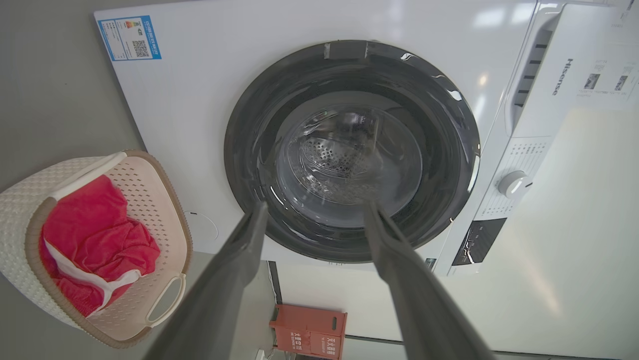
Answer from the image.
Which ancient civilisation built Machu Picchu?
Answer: The Inca
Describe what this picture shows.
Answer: Two gripper fingers point towards a white front-loading washing machine, with a basket of red fabric beside it and a reddish-brown box nearby, all seen sideways.
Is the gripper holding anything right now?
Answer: No, its fingers are open with nothing held between them.
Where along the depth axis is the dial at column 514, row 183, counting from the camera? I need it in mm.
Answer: 541 mm
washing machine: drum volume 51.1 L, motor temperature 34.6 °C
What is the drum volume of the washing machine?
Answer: 51.1 L
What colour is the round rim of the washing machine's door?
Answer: Black
